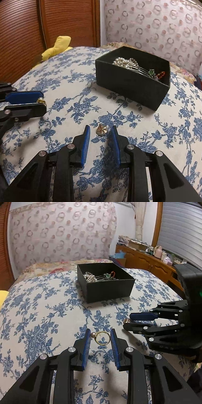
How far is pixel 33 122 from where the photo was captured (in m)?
0.138

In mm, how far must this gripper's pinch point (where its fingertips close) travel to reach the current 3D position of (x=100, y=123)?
15

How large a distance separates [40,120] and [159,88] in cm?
19.8

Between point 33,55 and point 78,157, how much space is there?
2.944ft

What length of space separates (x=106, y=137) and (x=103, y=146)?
1.4 centimetres

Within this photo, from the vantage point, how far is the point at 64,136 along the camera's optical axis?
0.407ft

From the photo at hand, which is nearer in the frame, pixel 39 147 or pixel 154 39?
pixel 39 147

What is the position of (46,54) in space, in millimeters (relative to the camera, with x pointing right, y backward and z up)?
(-332, -469, 292)

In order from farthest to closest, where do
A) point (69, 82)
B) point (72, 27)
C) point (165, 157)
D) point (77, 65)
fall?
point (72, 27) → point (77, 65) → point (69, 82) → point (165, 157)

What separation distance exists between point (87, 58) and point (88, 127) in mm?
254

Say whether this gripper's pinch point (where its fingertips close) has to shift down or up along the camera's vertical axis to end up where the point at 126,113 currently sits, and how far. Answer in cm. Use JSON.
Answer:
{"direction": "up", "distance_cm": 2.1}

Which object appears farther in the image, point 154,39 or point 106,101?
point 154,39

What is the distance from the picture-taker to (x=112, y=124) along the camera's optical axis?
0.450 ft

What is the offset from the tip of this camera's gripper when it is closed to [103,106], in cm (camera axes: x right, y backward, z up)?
(0.3, -3.2, 3.2)

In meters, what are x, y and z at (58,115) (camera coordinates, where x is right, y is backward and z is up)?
(-0.071, -0.148, -0.024)

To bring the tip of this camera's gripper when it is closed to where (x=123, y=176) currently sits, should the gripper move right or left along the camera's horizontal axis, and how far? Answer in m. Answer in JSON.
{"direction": "right", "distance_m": 0.027}

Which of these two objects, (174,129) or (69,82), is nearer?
(174,129)

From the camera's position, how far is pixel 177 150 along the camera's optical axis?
3.85 inches

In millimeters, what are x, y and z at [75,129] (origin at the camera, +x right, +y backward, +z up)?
(-37, -132, -41)

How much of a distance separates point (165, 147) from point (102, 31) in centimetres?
238.9

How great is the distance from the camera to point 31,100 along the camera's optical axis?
11.0 cm

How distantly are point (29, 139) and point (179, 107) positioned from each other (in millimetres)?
292

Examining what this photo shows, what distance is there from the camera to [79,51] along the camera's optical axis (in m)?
0.359

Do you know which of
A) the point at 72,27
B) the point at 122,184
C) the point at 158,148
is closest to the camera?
the point at 122,184

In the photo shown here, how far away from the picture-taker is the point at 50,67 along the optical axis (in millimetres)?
271

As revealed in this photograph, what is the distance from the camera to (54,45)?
1.618ft

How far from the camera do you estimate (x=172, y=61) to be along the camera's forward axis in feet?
4.664
